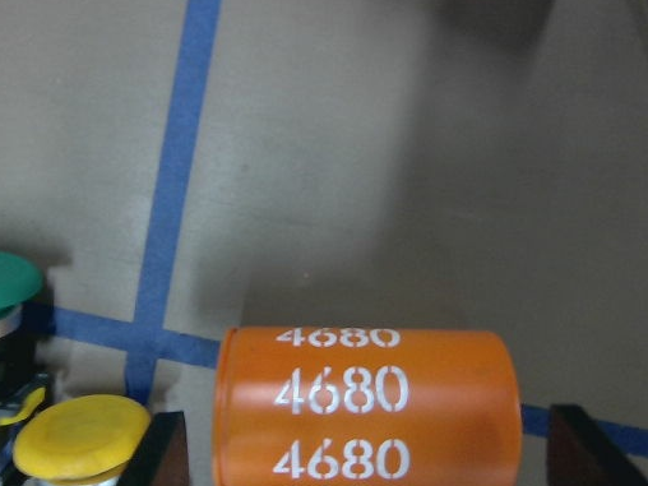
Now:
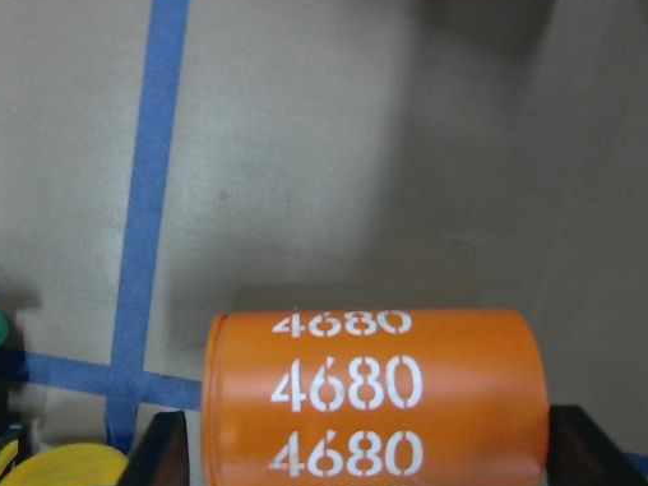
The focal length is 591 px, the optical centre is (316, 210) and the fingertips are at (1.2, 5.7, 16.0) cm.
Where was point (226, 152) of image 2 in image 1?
[250, 127]
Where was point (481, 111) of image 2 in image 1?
[485, 101]
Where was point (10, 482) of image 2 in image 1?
[37, 424]
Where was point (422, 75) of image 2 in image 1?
[433, 66]
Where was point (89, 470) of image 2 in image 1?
[109, 415]
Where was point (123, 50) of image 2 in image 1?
[161, 31]
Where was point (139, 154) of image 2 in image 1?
[170, 127]
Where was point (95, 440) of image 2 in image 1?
[114, 392]
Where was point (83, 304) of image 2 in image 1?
[111, 263]
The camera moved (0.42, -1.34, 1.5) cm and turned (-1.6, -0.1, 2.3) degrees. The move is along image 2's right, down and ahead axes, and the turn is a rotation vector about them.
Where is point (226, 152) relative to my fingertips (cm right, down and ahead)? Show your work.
Same point in image 1: (250, 127)
Lens distortion: small
With the camera's turn undone = (250, 127) rotated by (1.6, 0.1, -2.3) degrees = (247, 113)
Parallax in y = 113 − 152 = -39 px
Pixels from centre = 113 − 210 = -97 px
Depth = (focal length × move down − pixels from centre × move ahead) / parallax = (591 × (-1.34) − (-97) × 1.5) / (-39) = (-791.94 − (-145.5)) / (-39) = -646.44 / (-39) = 16.6 cm
Right of the camera = (x − centre x) × depth / focal length = (226 − 316) × 16.6 / 591 = -2.5 cm
Down from the camera = (y − centre y) × depth / focal length = (152 − 210) × 16.6 / 591 = -1.6 cm
Offset = (right, down, depth) − fingertips = (-2.5, -1.6, 16.6) − (1.2, 5.7, 16.0) = (-3.7, -7.3, 0.6) cm
Between the fingers? no
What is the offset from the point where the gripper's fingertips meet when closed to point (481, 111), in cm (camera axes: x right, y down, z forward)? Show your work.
Same point in image 1: (485, 101)
Lens distortion: small
With the camera's turn undone = (485, 101) rotated by (1.6, 0.1, -2.3) degrees = (482, 77)
Parallax in y = 77 − 111 = -34 px
Pixels from centre = 77 − 210 = -133 px
Depth = (focal length × move down − pixels from centre × move ahead) / parallax = (591 × (-1.34) − (-133) × 1.5) / (-34) = (-791.94 − (-199.5)) / (-34) = -592.44 / (-34) = 17.4 cm
Right of the camera = (x − centre x) × depth / focal length = (481 − 316) × 17.4 / 591 = 4.9 cm
Down from the camera = (y − centre y) × depth / focal length = (111 − 210) × 17.4 / 591 = -2.9 cm
Offset = (right, down, depth) − fingertips = (4.9, -2.9, 17.4) − (1.2, 5.7, 16.0) = (3.7, -8.6, 1.4) cm
Between the fingers? no
